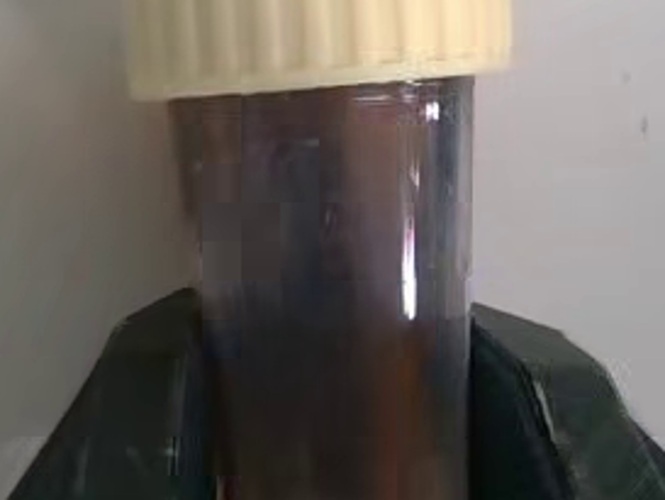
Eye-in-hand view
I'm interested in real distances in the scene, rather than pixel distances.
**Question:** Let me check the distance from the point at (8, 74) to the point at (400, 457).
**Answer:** 54 millimetres

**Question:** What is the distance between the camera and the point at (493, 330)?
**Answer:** 86 millimetres

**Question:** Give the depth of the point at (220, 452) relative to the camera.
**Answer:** 85 millimetres

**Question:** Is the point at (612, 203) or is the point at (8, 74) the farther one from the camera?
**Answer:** the point at (612, 203)

